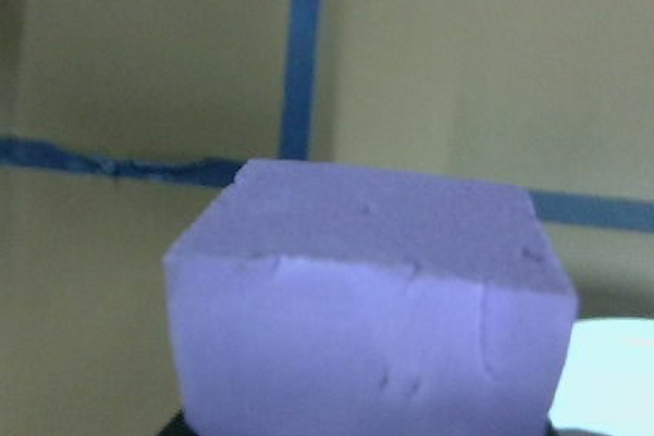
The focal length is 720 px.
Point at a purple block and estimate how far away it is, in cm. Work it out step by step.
Pixel: (371, 337)
Edges: (170, 333), (569, 333)
Size in the image = 569 - 170 = 399 px
Actual size: about 6.2 cm
Depth = focal length * actual size / size in the image = 720 * 6.2 / 399 = 11.2 cm
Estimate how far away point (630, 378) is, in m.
0.220
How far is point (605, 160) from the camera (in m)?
0.229
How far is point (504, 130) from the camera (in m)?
0.231
